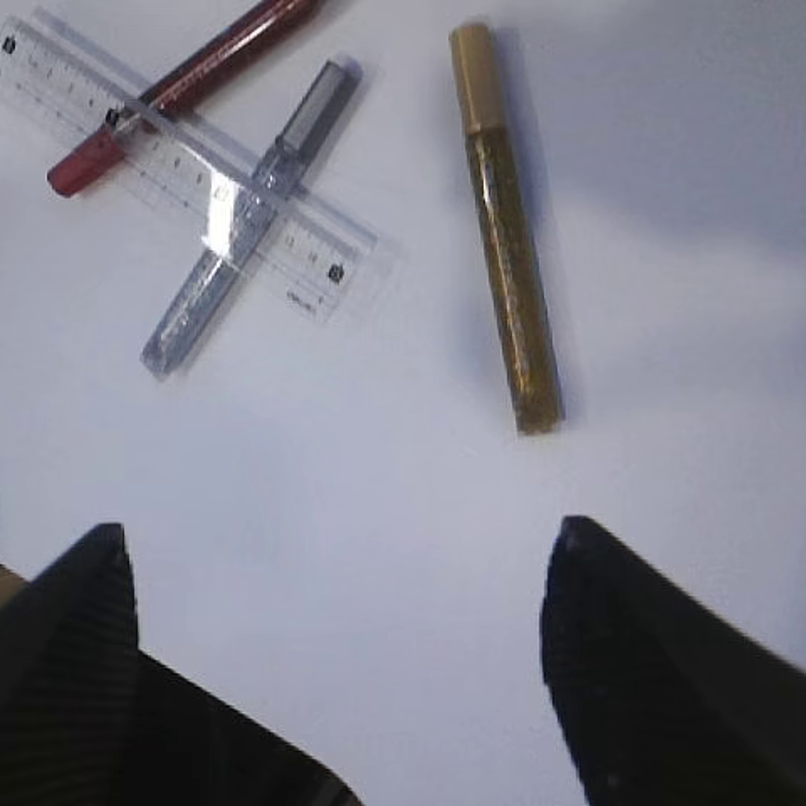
does the tool need to go right to center on the gold glitter glue pen
Answer:
yes
Project the fingertip-to-gold glitter glue pen vector onto the approach axis: how long is it (centimeters)?
Answer:
15.6 centimeters
